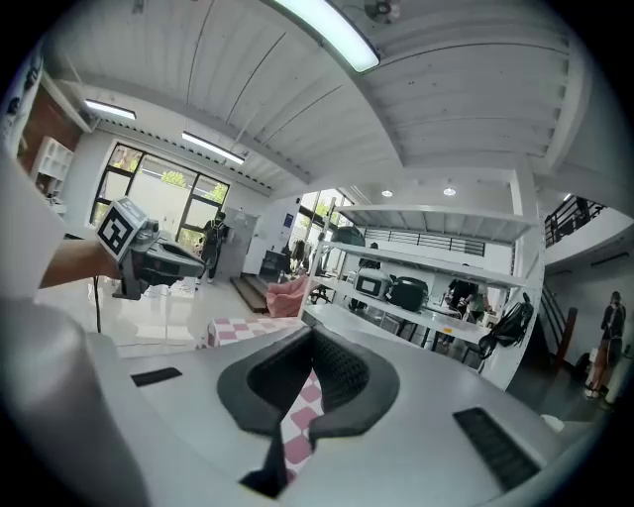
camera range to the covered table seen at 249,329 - 721 mm
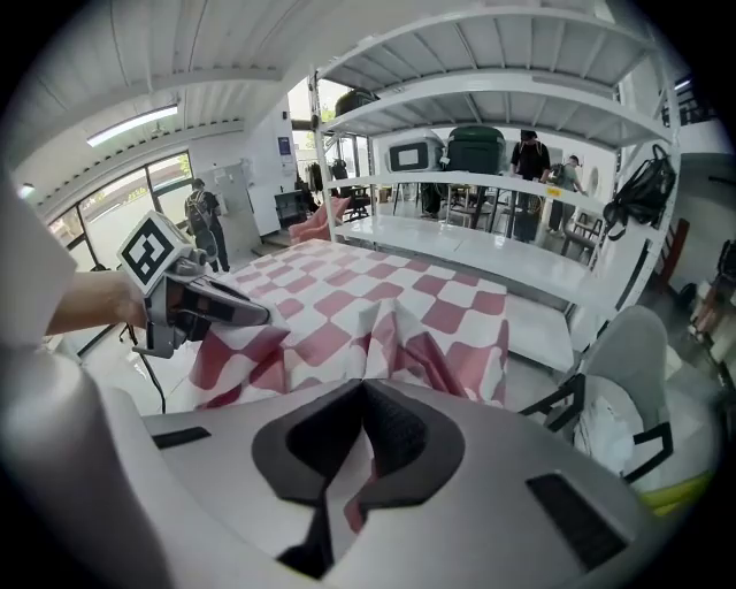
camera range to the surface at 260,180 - 2980 mm
